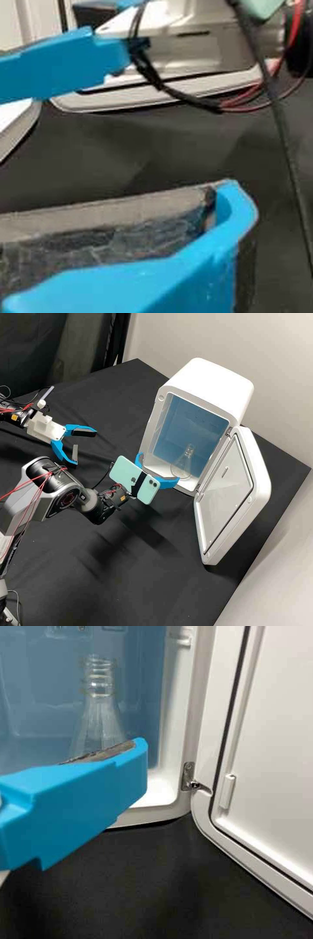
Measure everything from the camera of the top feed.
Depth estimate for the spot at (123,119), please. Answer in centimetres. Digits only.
60.1
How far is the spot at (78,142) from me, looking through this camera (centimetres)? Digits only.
55.7
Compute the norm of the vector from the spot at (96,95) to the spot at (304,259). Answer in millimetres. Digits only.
314
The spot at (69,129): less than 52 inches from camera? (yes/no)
yes
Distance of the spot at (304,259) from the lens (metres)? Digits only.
0.376
